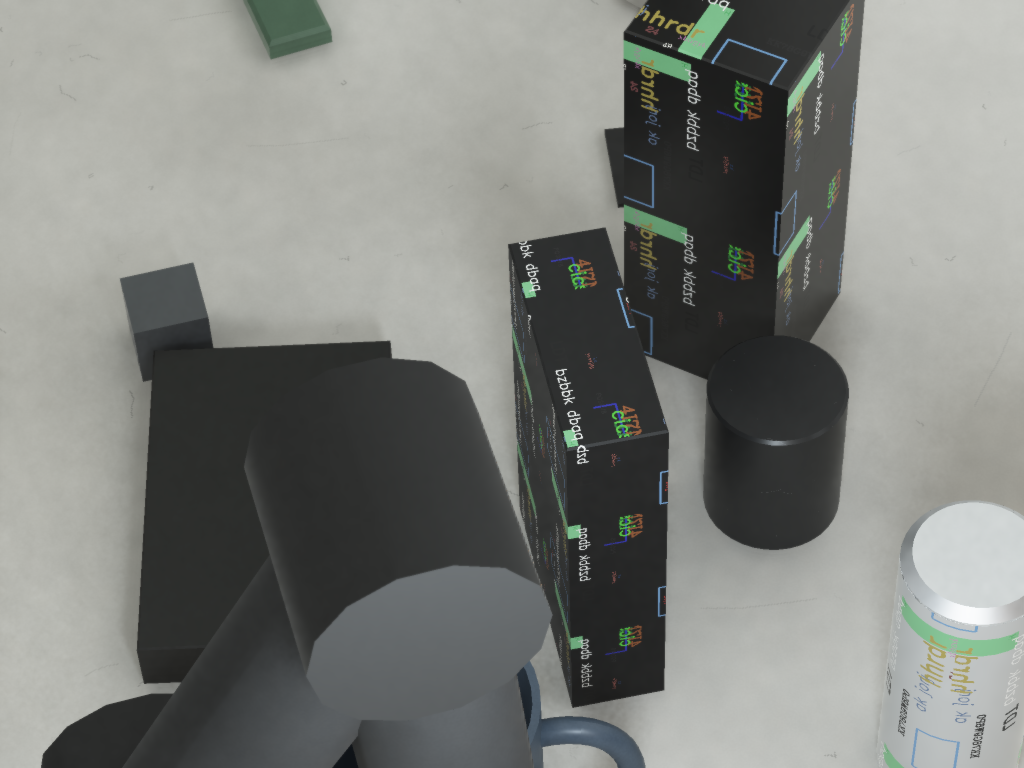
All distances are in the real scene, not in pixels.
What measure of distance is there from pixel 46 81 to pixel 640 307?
319mm

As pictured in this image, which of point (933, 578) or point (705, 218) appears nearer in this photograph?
point (933, 578)

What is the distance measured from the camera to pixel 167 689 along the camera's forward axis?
1.186 meters

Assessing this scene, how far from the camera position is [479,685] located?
736 millimetres

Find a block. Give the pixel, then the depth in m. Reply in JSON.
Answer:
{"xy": [165, 313], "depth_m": 1.266}

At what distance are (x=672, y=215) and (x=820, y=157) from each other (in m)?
0.063

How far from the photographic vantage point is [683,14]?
3.768 feet

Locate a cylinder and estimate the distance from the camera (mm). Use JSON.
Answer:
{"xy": [774, 441], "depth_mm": 1166}

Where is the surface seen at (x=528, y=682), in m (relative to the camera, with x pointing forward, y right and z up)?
(1.071, 0.006, -0.105)

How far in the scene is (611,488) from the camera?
3.514 ft

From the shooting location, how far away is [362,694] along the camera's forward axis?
72.4 centimetres

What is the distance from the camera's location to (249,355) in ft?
4.133

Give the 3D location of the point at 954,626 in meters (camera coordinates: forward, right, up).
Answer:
(1.041, 0.151, -0.083)

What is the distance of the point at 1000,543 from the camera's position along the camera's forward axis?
105.3cm

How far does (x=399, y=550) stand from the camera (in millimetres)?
698

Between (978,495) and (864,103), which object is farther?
(864,103)

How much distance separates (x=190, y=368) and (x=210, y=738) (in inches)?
19.14

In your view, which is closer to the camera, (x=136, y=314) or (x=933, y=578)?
(x=933, y=578)
